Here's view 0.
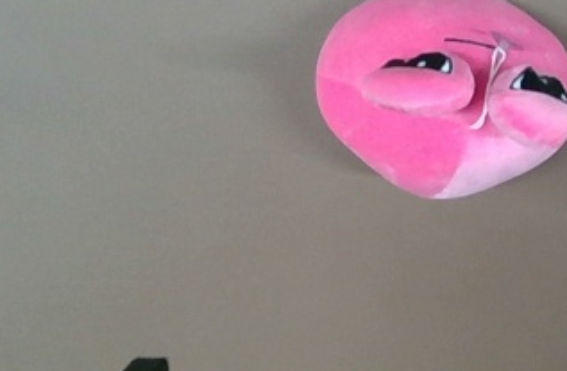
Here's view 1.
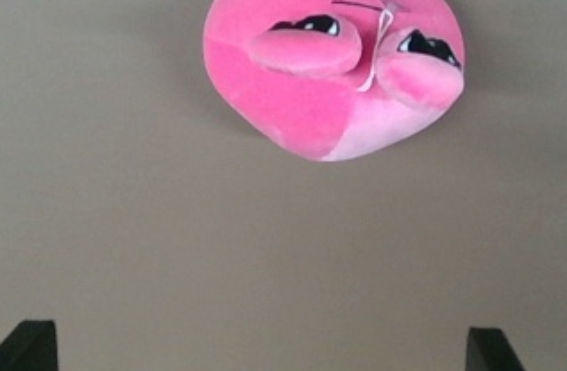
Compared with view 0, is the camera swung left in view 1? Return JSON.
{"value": "no"}
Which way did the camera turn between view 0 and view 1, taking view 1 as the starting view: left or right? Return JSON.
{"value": "left"}
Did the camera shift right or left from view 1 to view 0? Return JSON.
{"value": "left"}
